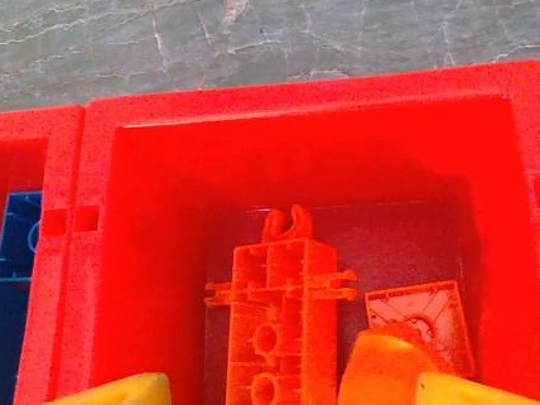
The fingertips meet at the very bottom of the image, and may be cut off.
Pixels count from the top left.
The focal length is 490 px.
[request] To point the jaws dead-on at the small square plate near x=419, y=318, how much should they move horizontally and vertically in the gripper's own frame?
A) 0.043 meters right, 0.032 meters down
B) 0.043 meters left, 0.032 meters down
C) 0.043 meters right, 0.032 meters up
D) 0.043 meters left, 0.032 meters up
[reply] A
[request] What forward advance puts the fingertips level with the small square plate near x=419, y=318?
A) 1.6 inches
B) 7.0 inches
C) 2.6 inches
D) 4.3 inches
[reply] C
